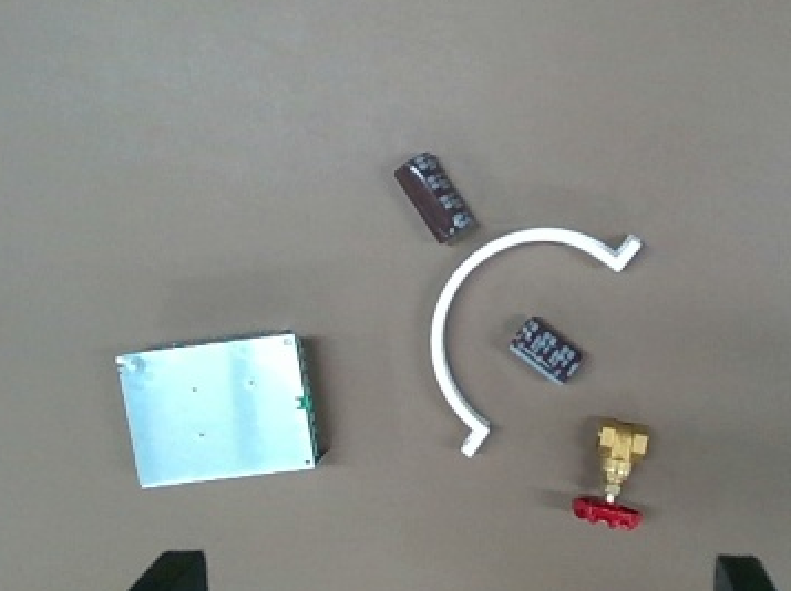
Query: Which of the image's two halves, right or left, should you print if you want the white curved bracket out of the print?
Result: left
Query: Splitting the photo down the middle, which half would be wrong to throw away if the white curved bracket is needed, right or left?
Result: right
